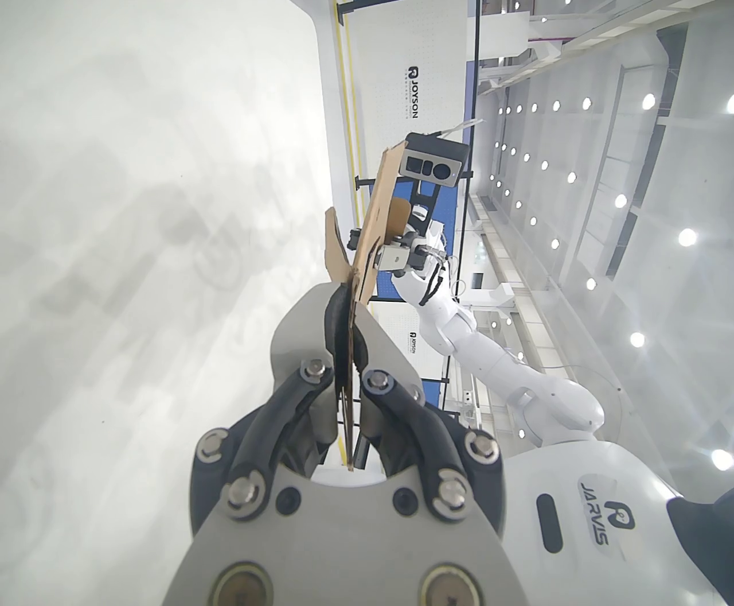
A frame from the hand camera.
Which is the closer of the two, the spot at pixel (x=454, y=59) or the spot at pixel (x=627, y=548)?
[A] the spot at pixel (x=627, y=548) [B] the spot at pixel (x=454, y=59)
[A]
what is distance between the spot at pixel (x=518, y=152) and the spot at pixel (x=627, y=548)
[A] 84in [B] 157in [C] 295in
[C]
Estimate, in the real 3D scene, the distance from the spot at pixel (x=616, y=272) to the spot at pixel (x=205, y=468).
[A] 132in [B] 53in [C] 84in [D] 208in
[D]
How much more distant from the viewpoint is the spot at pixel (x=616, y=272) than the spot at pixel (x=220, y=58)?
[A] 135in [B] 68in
[A]
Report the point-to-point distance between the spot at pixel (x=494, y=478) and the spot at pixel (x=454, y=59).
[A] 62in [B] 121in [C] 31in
[B]
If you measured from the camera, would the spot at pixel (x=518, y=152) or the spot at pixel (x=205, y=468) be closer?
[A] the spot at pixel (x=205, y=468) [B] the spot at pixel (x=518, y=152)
[A]
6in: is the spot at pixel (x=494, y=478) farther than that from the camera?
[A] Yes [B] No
[B]
